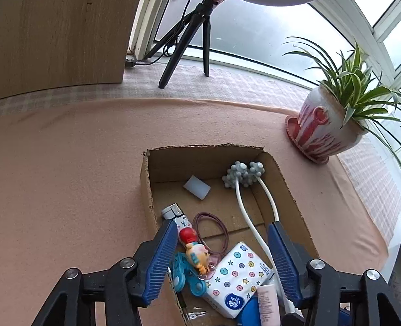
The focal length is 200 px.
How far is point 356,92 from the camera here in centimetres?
25.5

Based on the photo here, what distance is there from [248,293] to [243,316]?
0.089 feet

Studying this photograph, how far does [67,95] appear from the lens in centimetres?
27.6

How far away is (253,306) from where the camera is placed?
166mm

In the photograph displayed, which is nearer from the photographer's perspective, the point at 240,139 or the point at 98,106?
the point at 98,106

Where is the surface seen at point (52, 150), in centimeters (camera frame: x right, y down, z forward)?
(-19.9, -1.8, 21.5)

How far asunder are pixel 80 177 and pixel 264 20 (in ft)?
1.955

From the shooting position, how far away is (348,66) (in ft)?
0.944

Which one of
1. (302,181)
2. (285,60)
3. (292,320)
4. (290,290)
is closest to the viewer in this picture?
(290,290)

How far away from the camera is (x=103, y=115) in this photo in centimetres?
27.8

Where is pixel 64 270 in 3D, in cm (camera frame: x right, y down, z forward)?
(-14.5, 10.7, 14.9)

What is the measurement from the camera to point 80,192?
8.04 inches

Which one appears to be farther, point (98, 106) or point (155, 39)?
point (155, 39)

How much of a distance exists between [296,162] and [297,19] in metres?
0.488

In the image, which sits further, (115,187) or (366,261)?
(366,261)

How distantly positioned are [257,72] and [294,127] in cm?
24.6

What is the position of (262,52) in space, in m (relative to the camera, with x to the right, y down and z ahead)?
(0.193, -0.365, 0.565)

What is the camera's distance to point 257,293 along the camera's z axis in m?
0.177

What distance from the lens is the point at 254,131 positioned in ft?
1.259

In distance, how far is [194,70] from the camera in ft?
1.482

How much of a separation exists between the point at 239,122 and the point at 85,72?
0.306m

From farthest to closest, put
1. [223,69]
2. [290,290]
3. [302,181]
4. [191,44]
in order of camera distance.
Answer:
[223,69]
[191,44]
[302,181]
[290,290]

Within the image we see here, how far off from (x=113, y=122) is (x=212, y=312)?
28.0 centimetres
